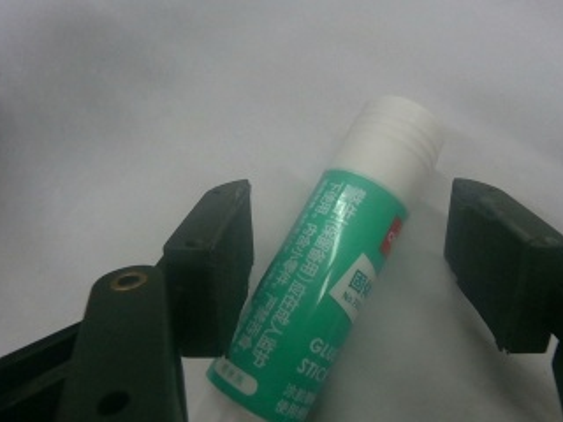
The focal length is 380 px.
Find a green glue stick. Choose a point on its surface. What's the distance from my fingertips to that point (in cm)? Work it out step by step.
Where the fingertips would meet: pixel (353, 233), depth: about 11.2 cm
Green glue stick: pixel (317, 283), depth: about 8.4 cm
Forward = object depth - fingertip depth = 8.4 - 11.2 = -2.8 cm
Right of the fingertips: about -1.0 cm
Down from the fingertips: about 1.0 cm
Straight-line distance = sqrt(forward^2 + right^2 + down^2) = sqrt((-2.8)^2 + (-1.0)^2 + 1.0^2) = 3.1 cm
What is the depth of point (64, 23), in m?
0.182
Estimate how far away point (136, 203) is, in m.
0.131
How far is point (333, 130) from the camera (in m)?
0.131
